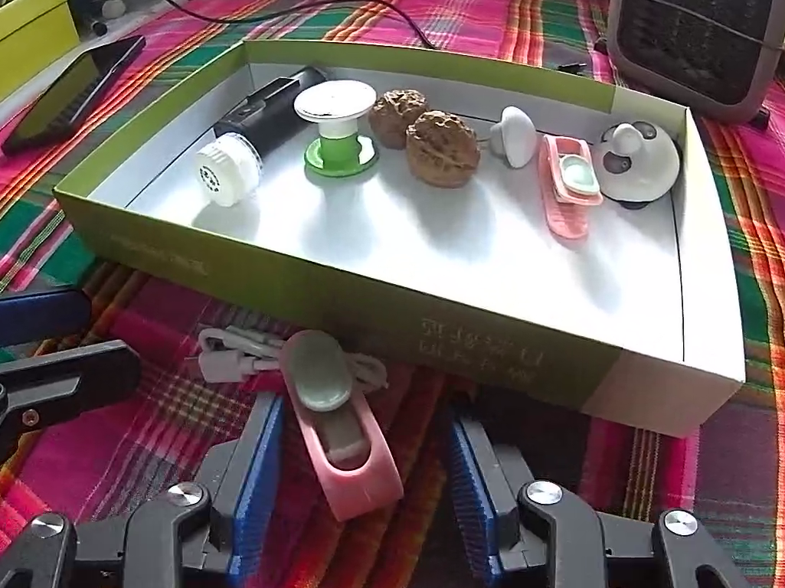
**Using top-left origin pixel coordinates, which of the dark phone located at (83,84) or the pink tape dispenser located at (351,458) has the minimum vertical coordinate?**
The dark phone

**If you rotated the image a half turn, which side of the dark phone located at (83,84) would the pink tape dispenser located at (351,458) be on, right or left?**
Left

**Would the left-right distance between the dark phone located at (83,84) and the pink tape dispenser located at (351,458) start shrinking if the dark phone located at (83,84) rolled toward the right of the picture?**
Yes

**If a lamp at the camera lit two equally pale objects, which would get more light, the dark phone located at (83,84) or the pink tape dispenser located at (351,458)?**
The pink tape dispenser

